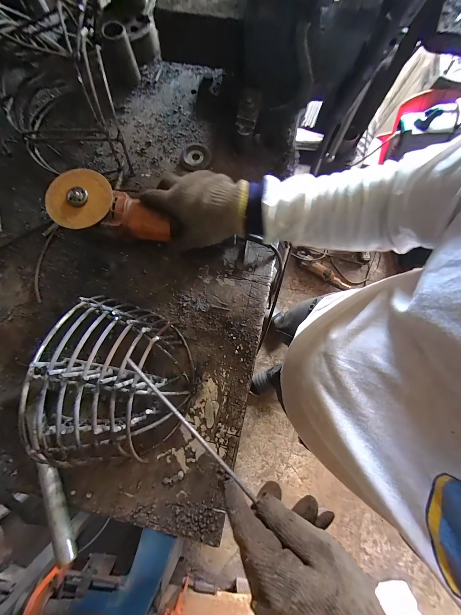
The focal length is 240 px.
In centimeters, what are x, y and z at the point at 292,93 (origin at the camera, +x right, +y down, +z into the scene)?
(10.8, -37.3, 41.5)

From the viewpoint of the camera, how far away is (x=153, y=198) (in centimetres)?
33.5

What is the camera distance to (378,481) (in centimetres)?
20.5

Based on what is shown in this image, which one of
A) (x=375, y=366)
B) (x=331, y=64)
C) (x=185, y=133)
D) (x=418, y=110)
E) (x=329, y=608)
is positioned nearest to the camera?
(x=329, y=608)

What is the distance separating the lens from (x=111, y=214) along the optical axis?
36.3 cm

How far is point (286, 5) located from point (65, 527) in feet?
2.476

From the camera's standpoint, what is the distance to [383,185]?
274 millimetres

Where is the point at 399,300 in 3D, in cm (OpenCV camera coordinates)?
(17.2, -0.7, 24.3)

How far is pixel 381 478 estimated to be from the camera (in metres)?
0.204

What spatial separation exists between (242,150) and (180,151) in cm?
12.2

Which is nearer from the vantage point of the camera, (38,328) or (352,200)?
(352,200)

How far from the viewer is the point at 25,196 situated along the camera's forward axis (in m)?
0.443

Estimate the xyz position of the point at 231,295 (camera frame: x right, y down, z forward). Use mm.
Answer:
(1, -21, 416)

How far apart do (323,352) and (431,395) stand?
10.9 centimetres

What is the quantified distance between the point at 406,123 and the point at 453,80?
281 millimetres

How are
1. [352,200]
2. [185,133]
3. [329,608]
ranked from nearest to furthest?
[329,608], [352,200], [185,133]

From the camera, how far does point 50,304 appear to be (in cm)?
40.9

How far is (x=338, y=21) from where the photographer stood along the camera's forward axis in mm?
312

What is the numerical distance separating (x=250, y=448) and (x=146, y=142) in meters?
1.279

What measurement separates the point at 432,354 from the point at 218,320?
0.929ft

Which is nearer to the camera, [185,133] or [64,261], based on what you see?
[64,261]

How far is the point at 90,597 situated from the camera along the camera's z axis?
0.733 meters

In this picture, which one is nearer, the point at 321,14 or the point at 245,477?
the point at 321,14
